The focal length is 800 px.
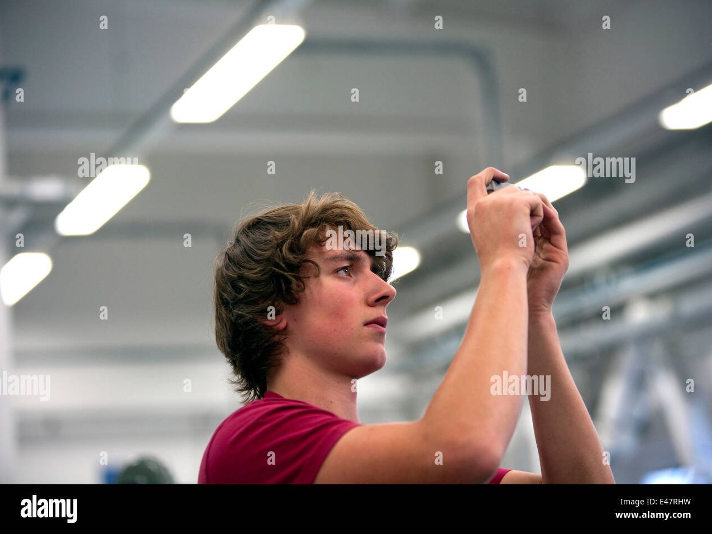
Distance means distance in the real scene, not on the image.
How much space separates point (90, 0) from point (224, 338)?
5469mm

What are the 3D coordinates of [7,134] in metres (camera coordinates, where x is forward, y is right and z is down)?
(7.08, -3.08, -1.17)

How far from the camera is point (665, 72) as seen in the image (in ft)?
19.3

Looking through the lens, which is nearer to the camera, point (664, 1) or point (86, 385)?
point (664, 1)

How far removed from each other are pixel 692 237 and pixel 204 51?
3992 millimetres

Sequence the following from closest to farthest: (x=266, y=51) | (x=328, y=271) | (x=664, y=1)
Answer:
(x=328, y=271), (x=266, y=51), (x=664, y=1)

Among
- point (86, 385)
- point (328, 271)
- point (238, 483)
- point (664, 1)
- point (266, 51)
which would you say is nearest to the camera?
point (238, 483)

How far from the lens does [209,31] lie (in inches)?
249

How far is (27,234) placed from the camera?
614 centimetres

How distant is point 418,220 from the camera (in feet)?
21.0

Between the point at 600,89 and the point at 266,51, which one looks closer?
the point at 266,51

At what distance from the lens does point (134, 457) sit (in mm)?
9046

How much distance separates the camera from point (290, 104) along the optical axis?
714cm

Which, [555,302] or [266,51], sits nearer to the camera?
[266,51]

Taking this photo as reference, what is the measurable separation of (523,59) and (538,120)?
1.89 ft

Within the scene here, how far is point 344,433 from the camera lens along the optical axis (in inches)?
48.2

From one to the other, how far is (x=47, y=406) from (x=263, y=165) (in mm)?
3806

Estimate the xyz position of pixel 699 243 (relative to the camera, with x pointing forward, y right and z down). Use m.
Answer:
(5.95, 2.55, -0.17)

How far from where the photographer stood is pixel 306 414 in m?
1.31

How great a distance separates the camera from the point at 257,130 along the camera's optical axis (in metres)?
7.32

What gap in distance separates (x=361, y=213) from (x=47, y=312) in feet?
24.6

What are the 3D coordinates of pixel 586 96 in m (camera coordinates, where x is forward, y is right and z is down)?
(6.53, 1.88, -1.38)

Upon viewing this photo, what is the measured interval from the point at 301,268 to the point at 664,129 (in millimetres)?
5024
